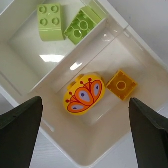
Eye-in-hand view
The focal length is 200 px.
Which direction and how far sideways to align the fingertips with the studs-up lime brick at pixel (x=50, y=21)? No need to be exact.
left 5 centimetres
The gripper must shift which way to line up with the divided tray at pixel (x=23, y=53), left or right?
left
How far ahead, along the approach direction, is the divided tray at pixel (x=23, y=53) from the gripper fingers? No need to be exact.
13 centimetres
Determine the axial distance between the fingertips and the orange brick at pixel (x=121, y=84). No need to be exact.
8 centimetres
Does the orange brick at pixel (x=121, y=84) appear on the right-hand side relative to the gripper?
yep
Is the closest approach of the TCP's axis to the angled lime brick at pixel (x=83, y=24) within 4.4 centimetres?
yep
